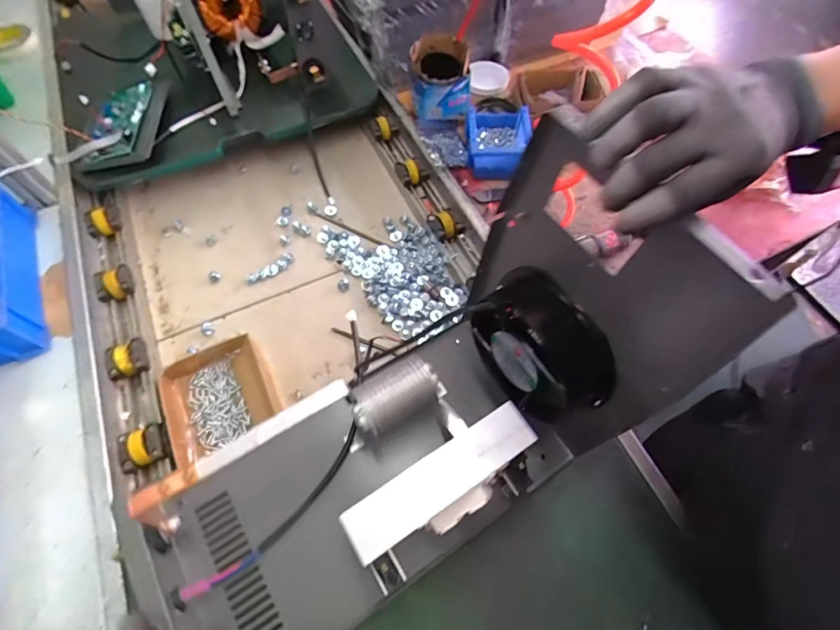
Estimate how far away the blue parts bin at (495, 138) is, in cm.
78.8
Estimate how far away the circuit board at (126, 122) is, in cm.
77.8
